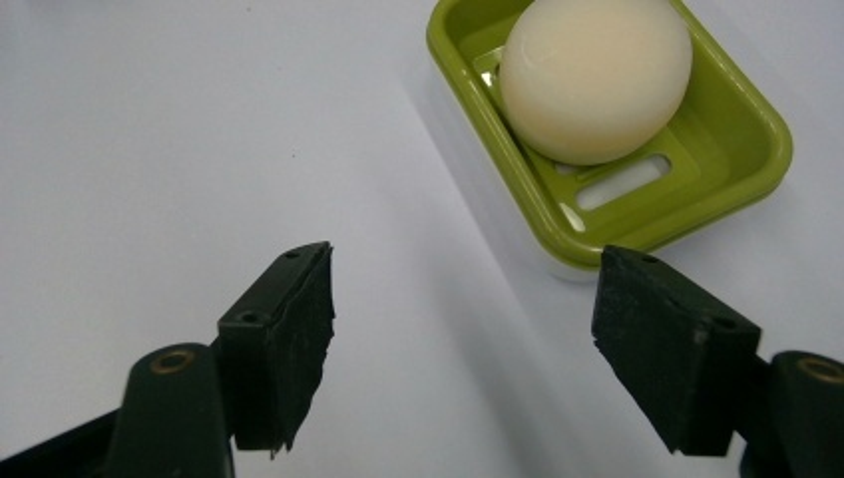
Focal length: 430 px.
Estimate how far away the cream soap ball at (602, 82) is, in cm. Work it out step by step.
Physical size ≈ 6.4 cm
Edges: (500, 82), (687, 82)
Apparent size = 687 − 500 = 187 px
Distance = focal length × physical size ÷ apparent size = 430 × 6.4 ÷ 187 = 14.7 cm
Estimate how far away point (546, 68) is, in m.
0.150
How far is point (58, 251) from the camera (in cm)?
20.2
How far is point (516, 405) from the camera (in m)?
0.160
